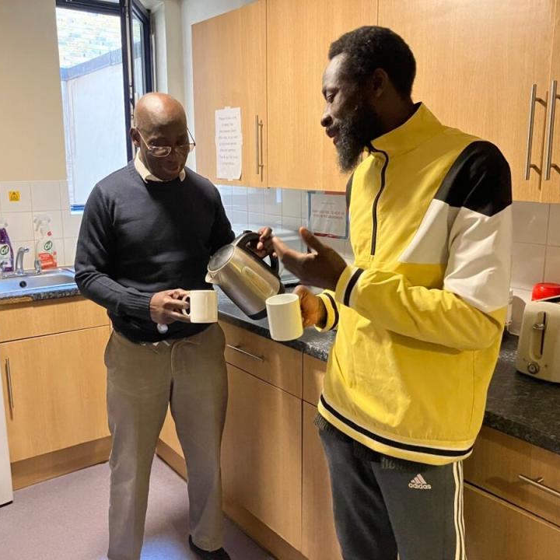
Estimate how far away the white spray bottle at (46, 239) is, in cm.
292.4
